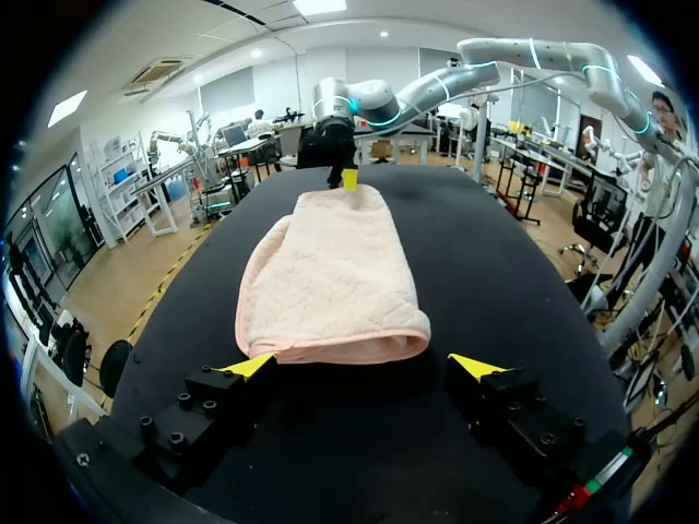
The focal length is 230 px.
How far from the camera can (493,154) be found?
135.56 inches

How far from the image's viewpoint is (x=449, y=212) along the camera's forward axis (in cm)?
44.2

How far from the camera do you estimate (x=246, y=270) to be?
0.303 metres

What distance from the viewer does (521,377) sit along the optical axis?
7.1 centimetres

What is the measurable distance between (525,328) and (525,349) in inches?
1.29

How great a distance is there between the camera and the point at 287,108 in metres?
3.048

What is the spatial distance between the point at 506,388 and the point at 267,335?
7.25 inches

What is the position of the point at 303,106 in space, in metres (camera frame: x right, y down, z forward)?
(-0.985, -2.919, 3.278)

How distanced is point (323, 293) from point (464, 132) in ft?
9.844

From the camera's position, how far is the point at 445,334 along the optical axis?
0.757 ft

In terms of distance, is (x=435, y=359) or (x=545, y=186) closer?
(x=435, y=359)

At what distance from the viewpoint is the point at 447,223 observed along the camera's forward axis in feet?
1.342

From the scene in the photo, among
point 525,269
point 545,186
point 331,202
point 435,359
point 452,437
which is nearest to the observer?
point 452,437

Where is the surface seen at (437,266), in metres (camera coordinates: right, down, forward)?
(0.112, -0.005, 0.315)

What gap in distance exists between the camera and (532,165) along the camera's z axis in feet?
5.685

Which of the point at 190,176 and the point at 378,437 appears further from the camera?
the point at 190,176

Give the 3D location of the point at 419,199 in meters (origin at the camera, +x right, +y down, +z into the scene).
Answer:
(0.138, -0.160, 0.492)

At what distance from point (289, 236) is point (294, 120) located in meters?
3.701

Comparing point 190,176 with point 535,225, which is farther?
point 190,176

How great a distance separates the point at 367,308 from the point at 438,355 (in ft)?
0.295

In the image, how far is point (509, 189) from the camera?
2.443 m

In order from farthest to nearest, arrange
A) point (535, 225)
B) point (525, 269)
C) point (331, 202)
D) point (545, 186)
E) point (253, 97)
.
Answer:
point (253, 97)
point (545, 186)
point (535, 225)
point (331, 202)
point (525, 269)

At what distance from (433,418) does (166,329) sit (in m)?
0.346
